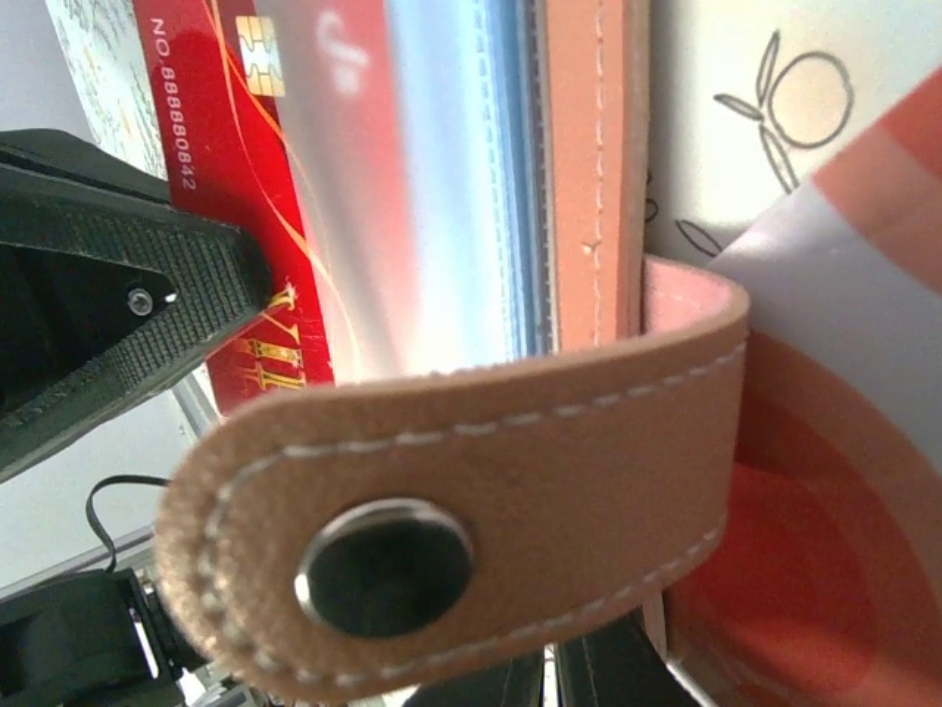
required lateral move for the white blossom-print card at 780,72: Right.
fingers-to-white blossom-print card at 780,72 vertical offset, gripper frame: Up: 71 millimetres.
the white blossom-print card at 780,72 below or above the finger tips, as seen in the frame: Above.
